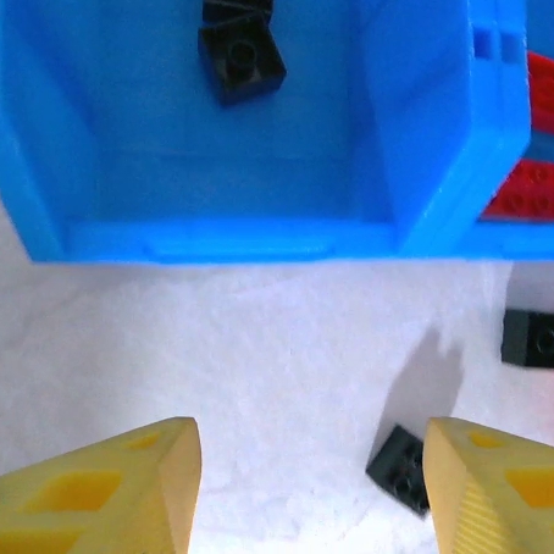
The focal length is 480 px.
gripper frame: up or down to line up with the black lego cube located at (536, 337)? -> Down
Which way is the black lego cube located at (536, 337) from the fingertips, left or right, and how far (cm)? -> Right 12.2 cm
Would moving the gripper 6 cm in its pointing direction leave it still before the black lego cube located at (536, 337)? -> Yep
